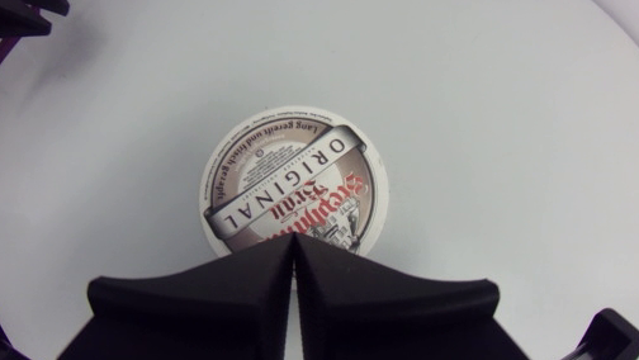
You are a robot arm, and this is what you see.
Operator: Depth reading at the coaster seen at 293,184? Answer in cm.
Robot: 14.9 cm
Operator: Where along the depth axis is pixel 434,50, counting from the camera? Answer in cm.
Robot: 17.5 cm
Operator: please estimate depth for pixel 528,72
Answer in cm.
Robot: 16.6 cm
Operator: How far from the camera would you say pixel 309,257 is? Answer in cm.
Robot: 9.2 cm
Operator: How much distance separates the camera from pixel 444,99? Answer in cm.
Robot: 16.1 cm
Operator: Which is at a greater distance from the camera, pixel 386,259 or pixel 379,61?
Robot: pixel 379,61
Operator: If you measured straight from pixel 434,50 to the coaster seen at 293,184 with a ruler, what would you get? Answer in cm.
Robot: 13.3 cm
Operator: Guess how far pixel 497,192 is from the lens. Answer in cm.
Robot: 14.1 cm
